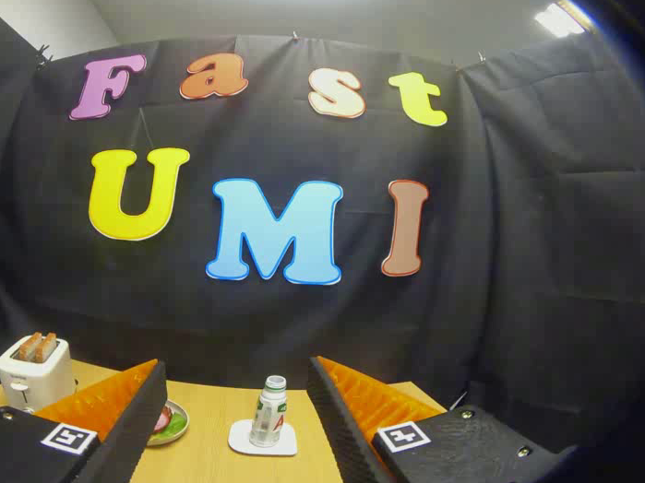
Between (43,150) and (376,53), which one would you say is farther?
(376,53)

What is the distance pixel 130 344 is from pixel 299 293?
0.394 metres

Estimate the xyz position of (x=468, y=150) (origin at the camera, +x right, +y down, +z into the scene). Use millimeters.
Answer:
(396, -261, 694)

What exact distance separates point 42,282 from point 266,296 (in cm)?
54.3

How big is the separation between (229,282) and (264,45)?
2.176 feet

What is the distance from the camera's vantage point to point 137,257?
535mm

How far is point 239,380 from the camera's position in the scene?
57.4cm

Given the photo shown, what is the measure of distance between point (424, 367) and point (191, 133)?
2.714ft

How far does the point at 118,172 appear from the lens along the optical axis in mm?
527

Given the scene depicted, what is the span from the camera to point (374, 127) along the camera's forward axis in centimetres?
64.6

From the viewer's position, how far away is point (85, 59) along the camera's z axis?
492 millimetres

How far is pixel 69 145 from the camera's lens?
1.628 feet

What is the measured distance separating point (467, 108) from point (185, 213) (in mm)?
795

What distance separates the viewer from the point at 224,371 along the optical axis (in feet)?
1.862

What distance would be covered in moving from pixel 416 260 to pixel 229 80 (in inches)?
24.71

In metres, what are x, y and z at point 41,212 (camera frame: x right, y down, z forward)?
(-0.646, -0.086, 0.478)

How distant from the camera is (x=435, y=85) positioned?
2.252 ft

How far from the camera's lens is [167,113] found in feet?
1.812

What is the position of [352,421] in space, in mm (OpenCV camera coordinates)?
(16, 71, 89)
